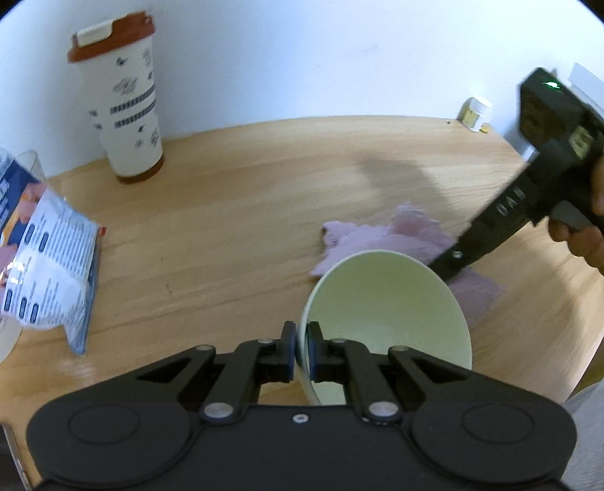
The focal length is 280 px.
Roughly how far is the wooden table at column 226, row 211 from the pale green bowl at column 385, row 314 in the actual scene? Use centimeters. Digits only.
18.0
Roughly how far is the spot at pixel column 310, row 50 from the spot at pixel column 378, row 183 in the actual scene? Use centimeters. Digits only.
19.5
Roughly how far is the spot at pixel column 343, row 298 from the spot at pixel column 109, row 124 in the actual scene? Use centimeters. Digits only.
26.4
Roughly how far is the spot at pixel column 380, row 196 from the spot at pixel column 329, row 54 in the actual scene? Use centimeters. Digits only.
20.4
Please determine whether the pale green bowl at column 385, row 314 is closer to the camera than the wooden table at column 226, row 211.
Yes
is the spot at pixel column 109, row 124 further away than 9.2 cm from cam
Yes
